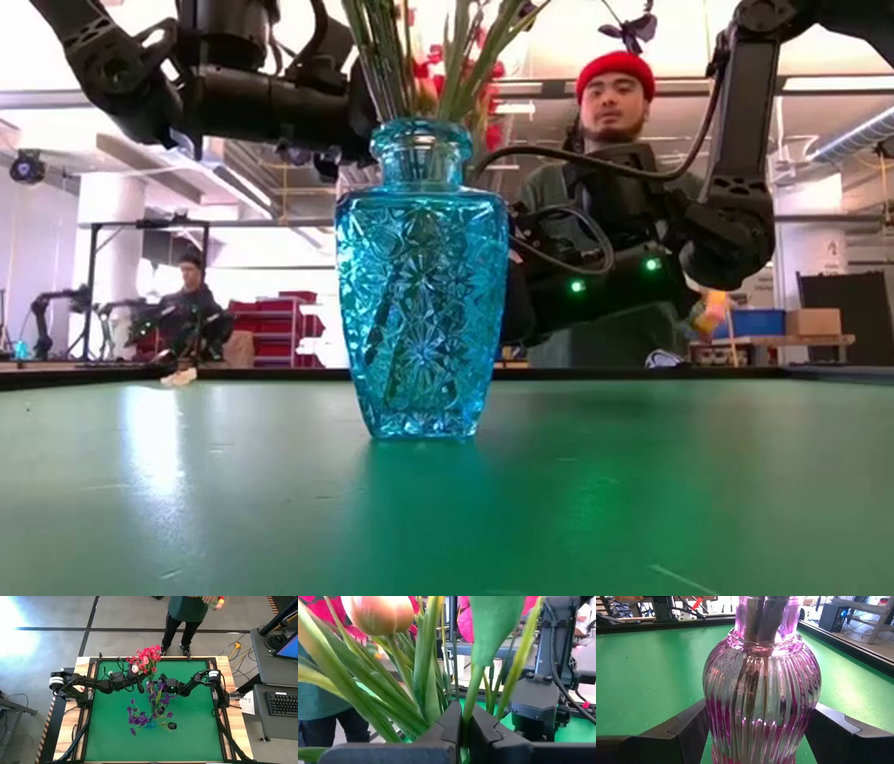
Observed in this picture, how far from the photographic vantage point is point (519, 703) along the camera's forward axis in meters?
0.200

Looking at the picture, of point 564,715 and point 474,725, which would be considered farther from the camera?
point 564,715

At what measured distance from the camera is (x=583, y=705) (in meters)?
0.493

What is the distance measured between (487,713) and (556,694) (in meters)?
0.170

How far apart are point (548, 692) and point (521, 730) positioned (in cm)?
6.3

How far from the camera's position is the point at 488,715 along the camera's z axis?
0.081m

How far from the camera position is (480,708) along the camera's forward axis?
0.303ft

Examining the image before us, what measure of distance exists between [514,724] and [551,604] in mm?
197

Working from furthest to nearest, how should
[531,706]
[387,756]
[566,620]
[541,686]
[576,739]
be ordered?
[576,739]
[566,620]
[541,686]
[531,706]
[387,756]

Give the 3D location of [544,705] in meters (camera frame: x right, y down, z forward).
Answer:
(0.111, 0.029, 0.191)

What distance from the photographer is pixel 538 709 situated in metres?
0.188

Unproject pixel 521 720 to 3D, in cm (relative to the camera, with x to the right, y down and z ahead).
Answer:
(9.7, 5.2, 21.8)

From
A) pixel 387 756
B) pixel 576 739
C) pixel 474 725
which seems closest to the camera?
pixel 387 756

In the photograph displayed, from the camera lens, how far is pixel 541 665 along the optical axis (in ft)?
0.937

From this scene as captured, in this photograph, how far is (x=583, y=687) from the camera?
66.5 cm

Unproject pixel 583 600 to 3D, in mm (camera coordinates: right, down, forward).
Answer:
(230, -133, 279)

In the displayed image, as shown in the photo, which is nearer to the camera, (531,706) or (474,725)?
(474,725)

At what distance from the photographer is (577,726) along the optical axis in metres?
0.446

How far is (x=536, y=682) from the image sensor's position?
0.239 metres

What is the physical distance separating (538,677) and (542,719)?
83mm

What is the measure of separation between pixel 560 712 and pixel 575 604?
16.3cm

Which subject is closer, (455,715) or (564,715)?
(455,715)
